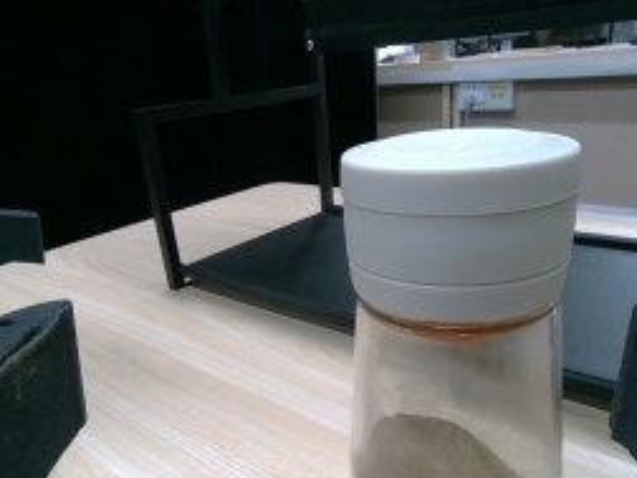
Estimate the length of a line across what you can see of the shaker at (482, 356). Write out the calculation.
Physical size ~ 5.2 cm
Opposite edges: (355, 356), (559, 356)
Size in pixels = 559 - 355 = 204 px
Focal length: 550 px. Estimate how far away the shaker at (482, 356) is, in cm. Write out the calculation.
Distance from the camera = focal length * physical size / size in pixels = 550 * 5.2 / 204 = 14.0 cm
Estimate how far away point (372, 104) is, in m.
1.518
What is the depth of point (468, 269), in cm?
11.9
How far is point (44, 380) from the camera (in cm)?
8.2
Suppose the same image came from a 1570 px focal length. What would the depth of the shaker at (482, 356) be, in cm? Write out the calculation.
Distance from the camera = focal length * physical size / size in pixels = 1570 * 5.2 / 204 = 40.0 cm
